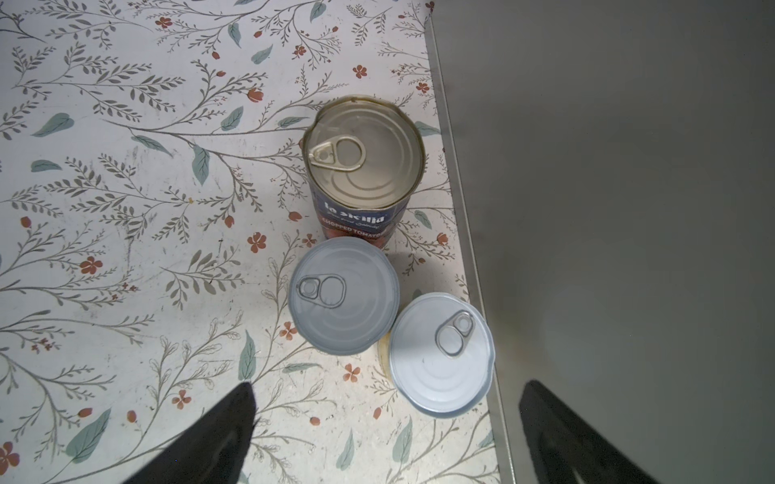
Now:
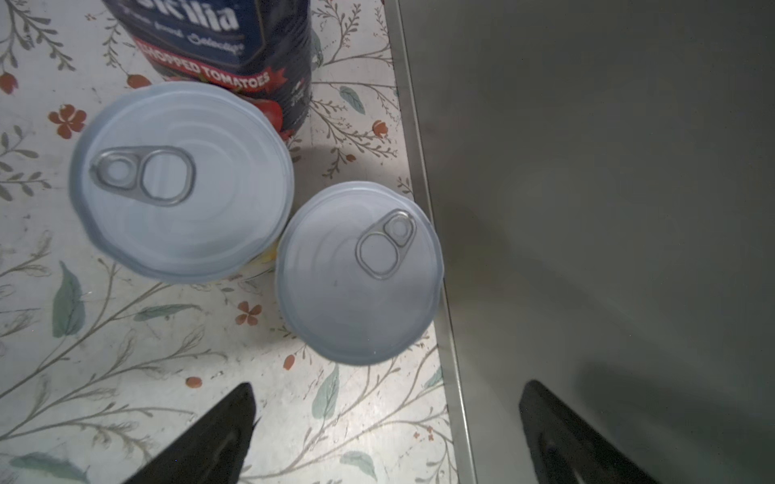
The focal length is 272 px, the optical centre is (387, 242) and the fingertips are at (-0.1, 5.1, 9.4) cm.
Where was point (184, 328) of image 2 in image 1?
[311, 381]
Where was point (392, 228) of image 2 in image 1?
[459, 323]
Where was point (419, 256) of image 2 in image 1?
[477, 343]
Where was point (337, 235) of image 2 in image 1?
[424, 327]
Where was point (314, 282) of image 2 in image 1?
[409, 358]
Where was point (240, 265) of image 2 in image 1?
[367, 345]
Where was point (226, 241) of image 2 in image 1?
[359, 330]
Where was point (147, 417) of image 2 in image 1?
[286, 443]
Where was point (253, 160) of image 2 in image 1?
[377, 280]
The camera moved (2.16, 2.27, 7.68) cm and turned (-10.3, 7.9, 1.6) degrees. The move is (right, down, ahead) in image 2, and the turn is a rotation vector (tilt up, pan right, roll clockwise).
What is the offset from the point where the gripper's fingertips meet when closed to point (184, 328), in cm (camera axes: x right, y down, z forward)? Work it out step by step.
Match in image 1: (311, 381)
Lens distortion: small
Without the rotation = (311, 381) rotated by (10.3, -7.9, -1.6) degrees = (279, 331)
Disparity in x = 279 - 184 = 95 px
Pixels from centre = 279 - 387 = -108 px
Depth = (focal length * move right - pixels from centre * move ahead) / disparity = (272 * 2.16 - (-108) * 7.68) / 95 = (587.52 - (-829.44)) / 95 = 1416.96 / 95 = 14.9 cm
Right of the camera ≈ -11.2 cm
Down from the camera ≈ 4.4 cm
Offset = (right, down, depth) - fingertips = (-11.2, 4.4, 14.9) - (-0.1, 5.1, 9.4) = (-11.1, -0.7, 5.5) cm
Between the fingers? no
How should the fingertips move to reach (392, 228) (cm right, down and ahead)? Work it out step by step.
Match in image 1: (459, 323)
Lens distortion: small, but non-square pixels can throw off triangulation
Estimated depth ≈ 12.6 cm
Right of the camera = (x - centre x) * depth / focal length = (392 - 387) * 12.6 / 272 = 0.2 cm
Down from the camera = (y - centre y) * depth / focal length = (228 - 242) * 12.6 / 272 = -0.6 cm
Offset = (right, down, depth) - fingertips = (0.2, -0.6, 12.6) - (-0.1, 5.1, 9.4) = (0.3, -5.7, 3.2) cm
Between the fingers? no
